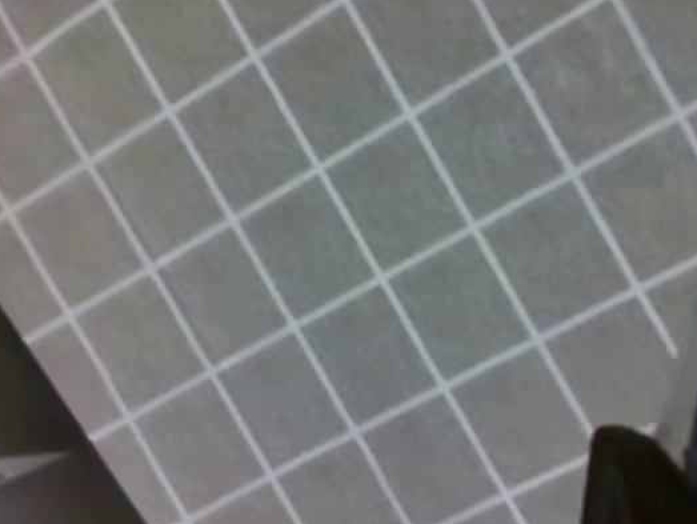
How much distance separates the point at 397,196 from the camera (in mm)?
295

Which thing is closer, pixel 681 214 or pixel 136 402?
pixel 681 214

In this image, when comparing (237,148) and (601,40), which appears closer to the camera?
(601,40)

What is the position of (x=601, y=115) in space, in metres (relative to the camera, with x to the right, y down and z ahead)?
(0.087, -0.050, 0.279)

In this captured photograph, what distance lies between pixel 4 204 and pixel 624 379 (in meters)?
0.245

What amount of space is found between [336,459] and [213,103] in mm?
143

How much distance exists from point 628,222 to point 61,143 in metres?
0.212

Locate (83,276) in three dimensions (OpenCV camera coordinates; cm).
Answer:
(-10.4, 0.6, 32.1)

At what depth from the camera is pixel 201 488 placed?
0.325 metres

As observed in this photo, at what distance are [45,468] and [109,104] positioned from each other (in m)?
0.291

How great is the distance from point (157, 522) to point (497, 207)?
0.186 metres

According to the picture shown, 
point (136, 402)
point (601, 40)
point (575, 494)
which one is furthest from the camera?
point (136, 402)

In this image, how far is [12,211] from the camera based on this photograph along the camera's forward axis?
0.323 m

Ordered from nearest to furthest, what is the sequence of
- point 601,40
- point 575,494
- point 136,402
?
point 601,40, point 575,494, point 136,402

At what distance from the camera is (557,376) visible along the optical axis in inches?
11.59

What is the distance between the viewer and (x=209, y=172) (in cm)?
30.7

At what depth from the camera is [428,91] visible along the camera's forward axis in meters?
0.288

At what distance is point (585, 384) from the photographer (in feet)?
0.961

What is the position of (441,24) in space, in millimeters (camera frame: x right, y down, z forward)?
(32, -83, 284)

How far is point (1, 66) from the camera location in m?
0.315

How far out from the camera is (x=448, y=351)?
0.300 m

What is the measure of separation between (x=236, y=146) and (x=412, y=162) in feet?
0.217

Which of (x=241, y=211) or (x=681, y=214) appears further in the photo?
(x=241, y=211)
